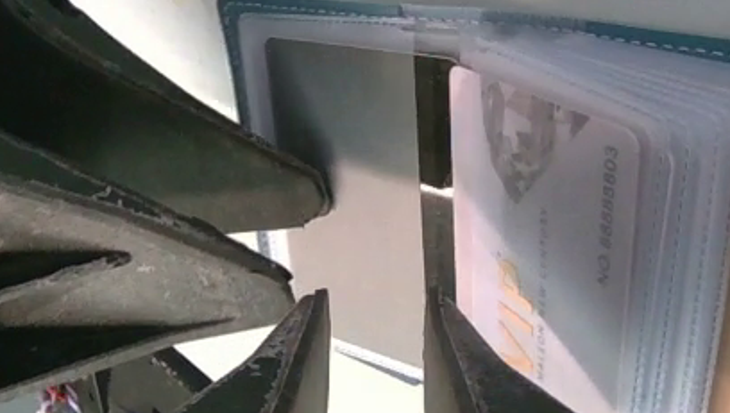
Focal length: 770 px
1. For the point at (342, 306) and the point at (457, 328), how much farther from the camera is the first?
~104mm
2. How far does the camera sit from the point at (503, 249)?
~157mm
3. What is the Euclidean distance between the point at (519, 101) and the point at (673, 274)?
~40mm
4. Is the point at (169, 374) more in the foreground than the point at (673, 274)? Answer yes or no.
no
5. Which one's nearer, the point at (174, 118) or the point at (519, 101)?
the point at (519, 101)
6. Straight-line distance, the point at (169, 374) to the point at (342, 306)?
~172mm
